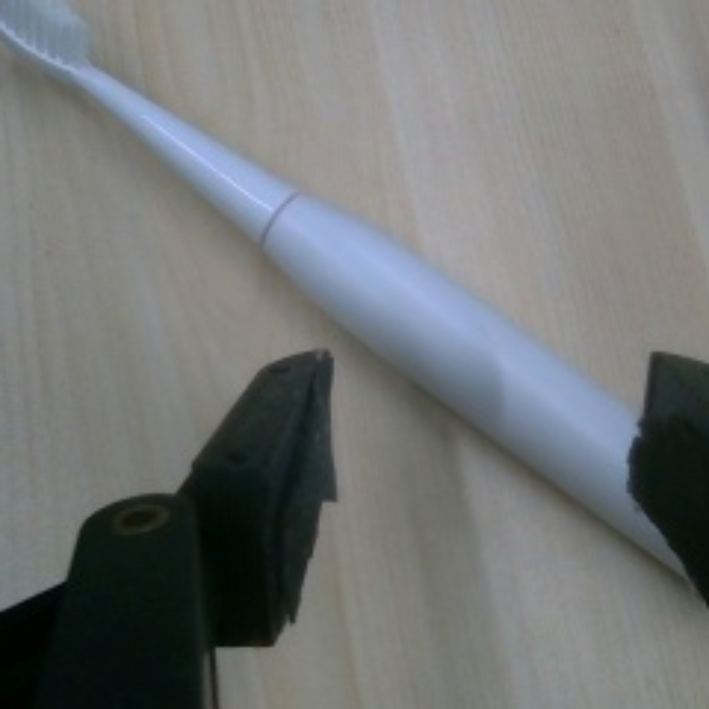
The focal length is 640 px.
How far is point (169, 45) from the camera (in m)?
0.164
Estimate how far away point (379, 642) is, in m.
0.152
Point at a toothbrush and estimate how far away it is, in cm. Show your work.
Position in the image: (418, 317)
Endpoints: (324, 308), (378, 234)
Size in pixels = sqrt((378 - 324)^2 + (308 - 234)^2) = 92 px
Real size: about 2.1 cm
Distance from the camera = focal length * real size / size in pixels = 640 * 2.1 / 92 = 14.6 cm
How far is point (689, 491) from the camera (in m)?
0.086
